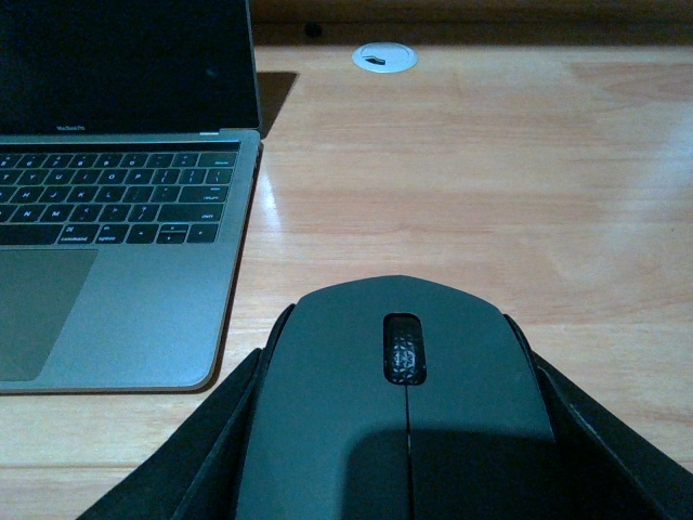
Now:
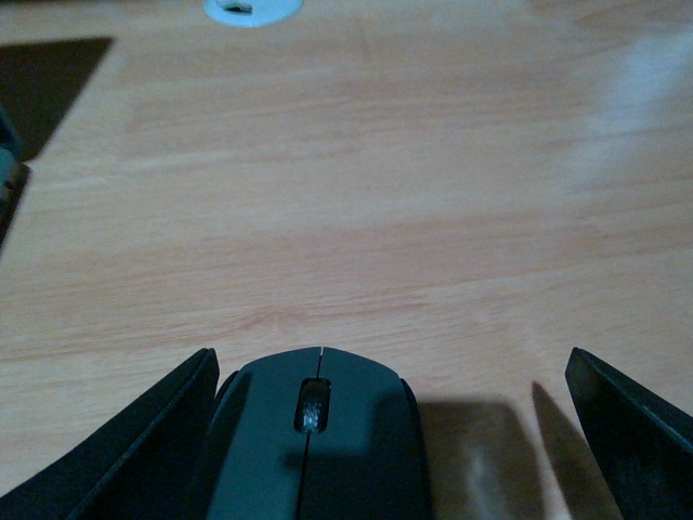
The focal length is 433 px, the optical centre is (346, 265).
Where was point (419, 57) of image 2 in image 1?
[496, 102]
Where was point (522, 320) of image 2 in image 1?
[546, 244]
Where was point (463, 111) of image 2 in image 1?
[522, 136]
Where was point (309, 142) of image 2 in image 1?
[425, 145]
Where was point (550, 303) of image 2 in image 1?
[563, 239]
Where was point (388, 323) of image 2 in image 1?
[471, 238]
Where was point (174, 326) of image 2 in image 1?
[355, 226]
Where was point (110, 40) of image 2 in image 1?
[296, 74]
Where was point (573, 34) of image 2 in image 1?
[602, 96]
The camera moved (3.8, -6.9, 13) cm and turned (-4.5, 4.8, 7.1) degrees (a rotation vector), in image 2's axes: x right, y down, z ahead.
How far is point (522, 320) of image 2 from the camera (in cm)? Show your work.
In image 1: (546, 244)
Lens distortion: small
Without the rotation = (546, 244) rotated by (4.5, -4.8, -7.1) degrees = (499, 189)
Disparity in y = 189 - 320 = -131 px
Pixels from centre = 189 - 265 = -76 px
Depth = (focal length · move down - pixels from centre · move ahead) / disparity = (433 · (-6.9) - (-76) · 13) / (-131) = (-2987.7 - (-988)) / (-131) = -1999.7 / (-131) = 15.3 cm
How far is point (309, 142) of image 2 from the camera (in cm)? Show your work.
In image 1: (425, 145)
Lens distortion: small
Without the rotation = (425, 145) rotated by (4.5, -4.8, -7.1) degrees = (372, 102)
Disparity in x = 372 - 309 = 63 px
Pixels from centre = 372 - 346 = 26 px
Depth = (focal length · move right - pixels from centre · move ahead) / disparity = (433 · 3.8 - 26 · 13) / 63 = (1645.4 - 338) / 63 = 1307.4 / 63 = 20.8 cm
